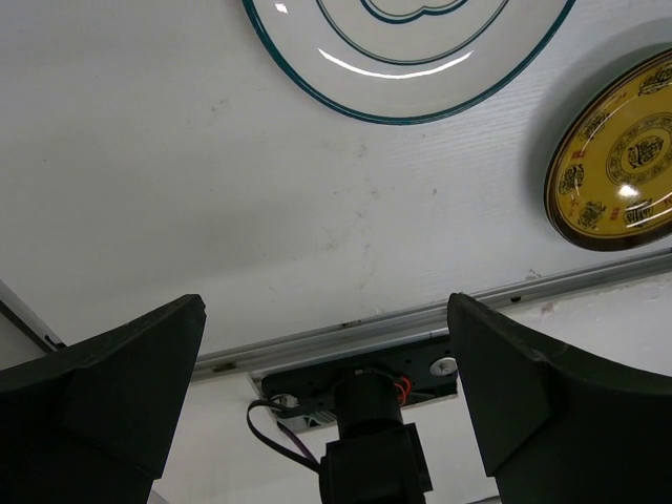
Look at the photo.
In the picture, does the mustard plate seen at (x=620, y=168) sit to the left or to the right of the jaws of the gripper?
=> right
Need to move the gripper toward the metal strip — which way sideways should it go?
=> right
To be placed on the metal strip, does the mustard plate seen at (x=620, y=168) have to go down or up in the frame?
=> down
